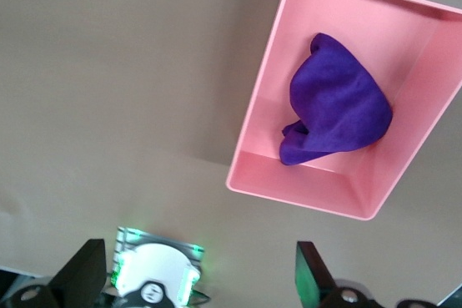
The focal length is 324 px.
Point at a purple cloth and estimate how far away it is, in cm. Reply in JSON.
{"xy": [337, 99], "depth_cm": 47.4}
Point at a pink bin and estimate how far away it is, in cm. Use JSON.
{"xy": [261, 108], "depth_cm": 53.3}
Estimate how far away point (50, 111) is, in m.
0.568
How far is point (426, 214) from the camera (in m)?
0.624
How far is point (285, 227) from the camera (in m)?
0.671
